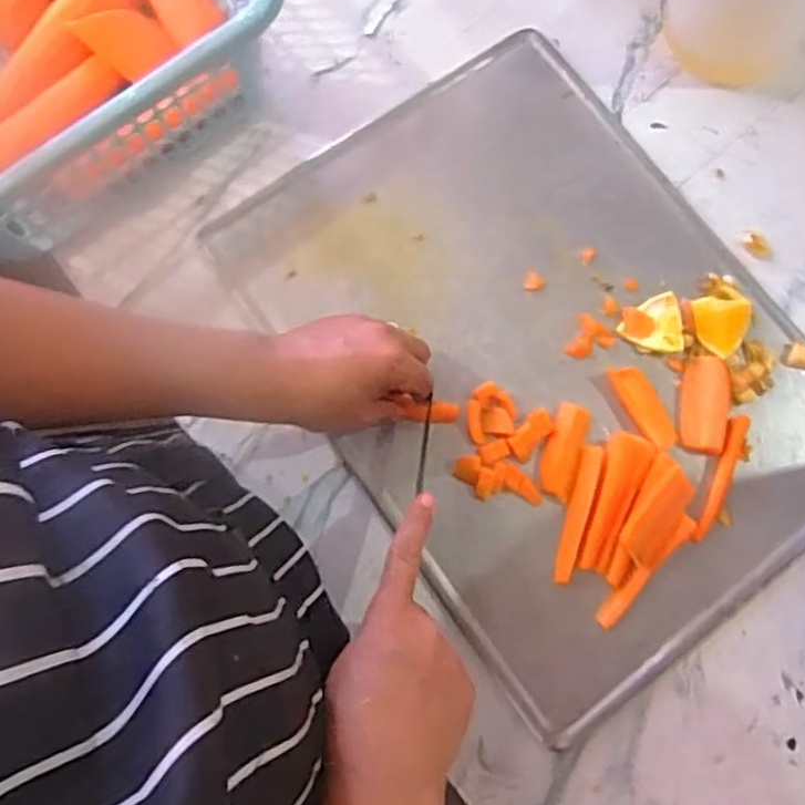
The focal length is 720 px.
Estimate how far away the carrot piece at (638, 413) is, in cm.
51.8
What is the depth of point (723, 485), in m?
0.49
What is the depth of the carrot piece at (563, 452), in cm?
50.7
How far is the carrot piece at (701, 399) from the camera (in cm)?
52.5
